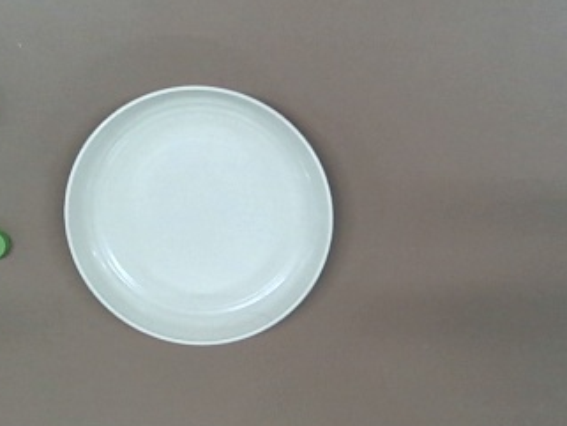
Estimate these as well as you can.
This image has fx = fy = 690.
The camera is separated from the spot at 311,241 by 523 mm.
As the crow flies, the spot at 424,165 to the spot at 99,121 is 249 mm.
The distance between the lens and the spot at 195,289 is 542 mm.
